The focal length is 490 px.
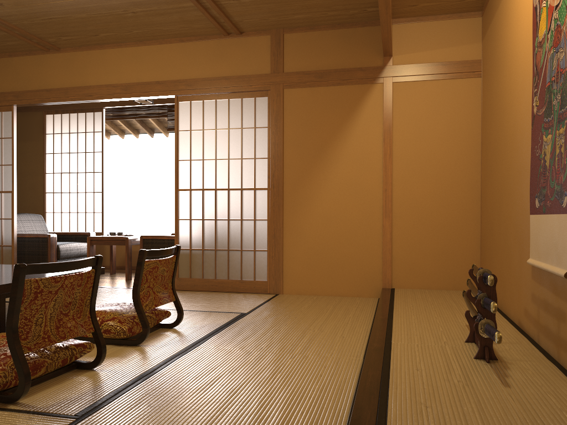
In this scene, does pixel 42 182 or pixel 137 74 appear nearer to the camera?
pixel 137 74

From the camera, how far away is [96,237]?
5.71 metres

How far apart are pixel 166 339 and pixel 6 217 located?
20.9 ft

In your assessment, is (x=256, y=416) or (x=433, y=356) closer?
(x=256, y=416)

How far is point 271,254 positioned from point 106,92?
2400mm

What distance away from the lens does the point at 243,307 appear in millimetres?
3940

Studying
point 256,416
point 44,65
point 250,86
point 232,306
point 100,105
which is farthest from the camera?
point 100,105

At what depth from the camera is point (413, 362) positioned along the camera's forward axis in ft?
7.04

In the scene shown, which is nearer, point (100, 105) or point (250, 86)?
point (250, 86)

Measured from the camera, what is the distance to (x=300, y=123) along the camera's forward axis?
4.59 metres

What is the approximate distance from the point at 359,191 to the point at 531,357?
2.45 meters

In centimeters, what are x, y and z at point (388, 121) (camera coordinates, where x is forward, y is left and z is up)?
(439, -94, 90)

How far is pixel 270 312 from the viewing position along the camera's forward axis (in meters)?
3.72

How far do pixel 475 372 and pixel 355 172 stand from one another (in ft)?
8.83

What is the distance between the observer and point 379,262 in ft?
14.5

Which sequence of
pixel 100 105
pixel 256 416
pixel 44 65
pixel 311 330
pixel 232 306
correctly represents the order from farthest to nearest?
pixel 100 105, pixel 44 65, pixel 232 306, pixel 311 330, pixel 256 416

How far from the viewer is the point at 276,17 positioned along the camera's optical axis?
14.3 feet

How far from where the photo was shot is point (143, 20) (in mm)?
4433

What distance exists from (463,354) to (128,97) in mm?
4089

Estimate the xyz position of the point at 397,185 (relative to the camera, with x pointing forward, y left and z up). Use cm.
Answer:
(439, -102, 33)

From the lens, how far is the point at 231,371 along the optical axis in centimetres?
232

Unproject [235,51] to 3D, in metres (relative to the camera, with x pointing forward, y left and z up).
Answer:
(4.73, 0.47, 1.65)

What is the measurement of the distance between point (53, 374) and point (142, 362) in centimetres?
41
